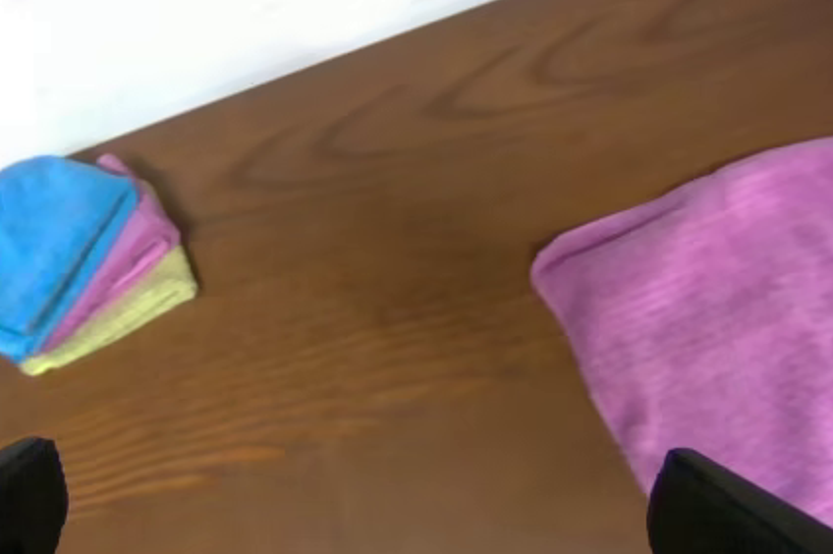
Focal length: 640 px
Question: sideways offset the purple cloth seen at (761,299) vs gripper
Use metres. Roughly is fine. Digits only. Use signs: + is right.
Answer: +0.28

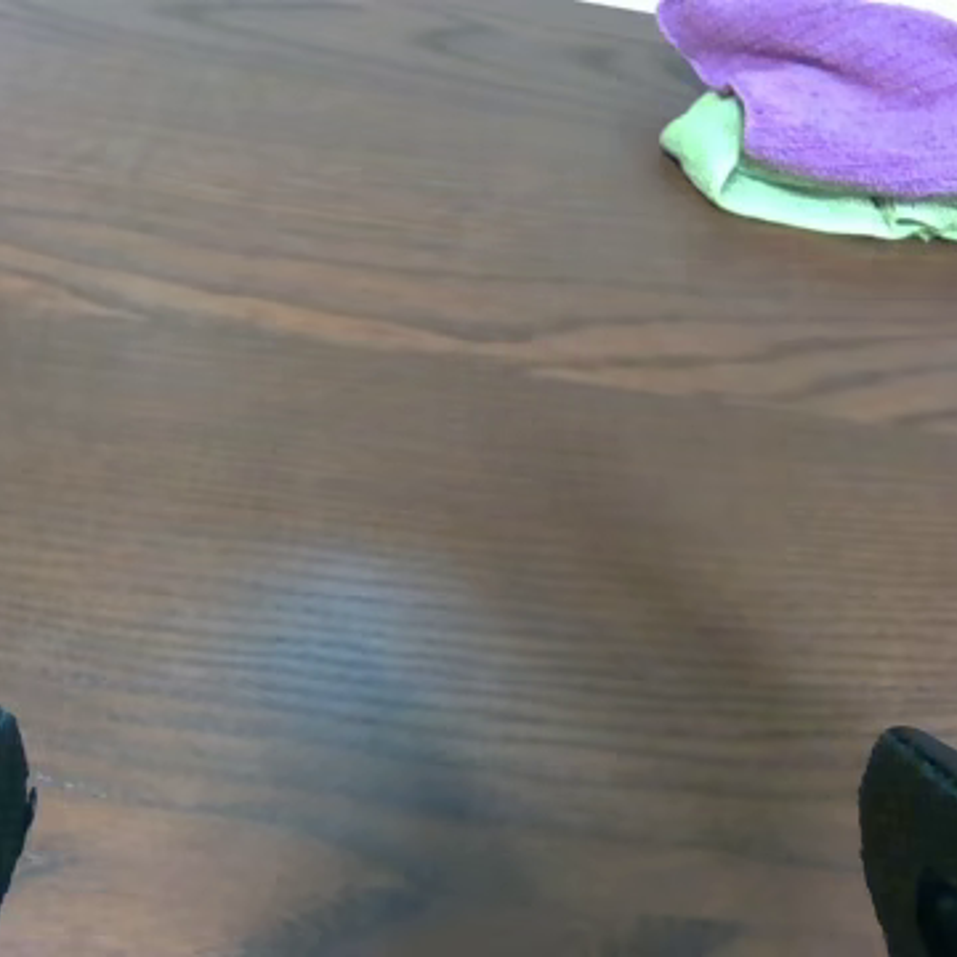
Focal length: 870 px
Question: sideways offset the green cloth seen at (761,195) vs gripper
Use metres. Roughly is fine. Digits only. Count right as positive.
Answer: +0.15

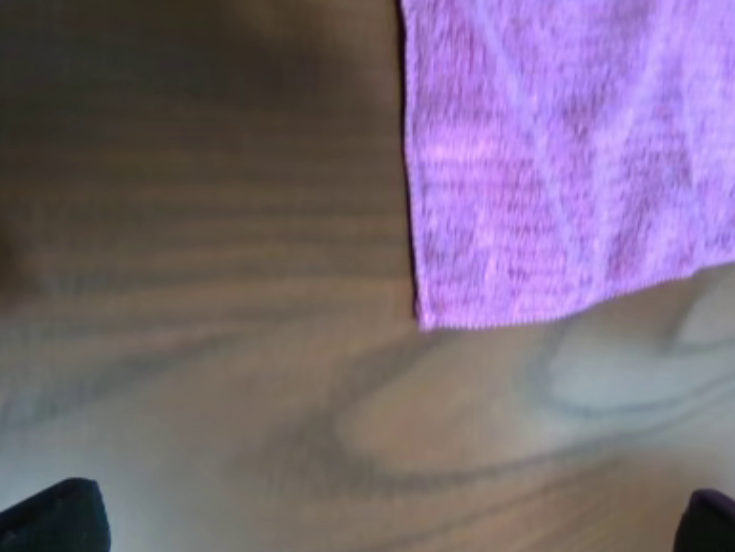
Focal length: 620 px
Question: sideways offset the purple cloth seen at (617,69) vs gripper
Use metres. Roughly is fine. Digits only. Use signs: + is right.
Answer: +0.08

